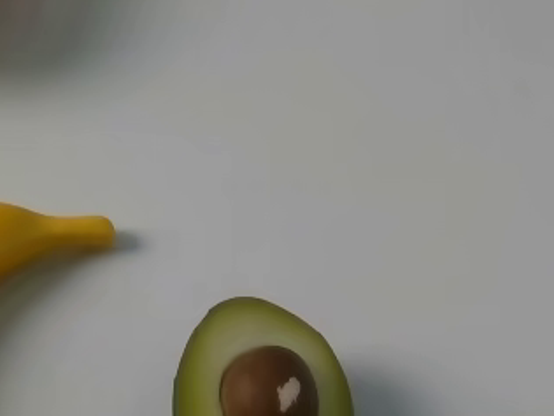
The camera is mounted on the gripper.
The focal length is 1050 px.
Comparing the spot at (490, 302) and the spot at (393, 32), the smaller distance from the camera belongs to the spot at (490, 302).
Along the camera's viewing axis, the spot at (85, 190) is 47 cm out.
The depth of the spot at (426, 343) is 43 cm.
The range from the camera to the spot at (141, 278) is 44 cm.
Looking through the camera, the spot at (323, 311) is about 44 cm away.
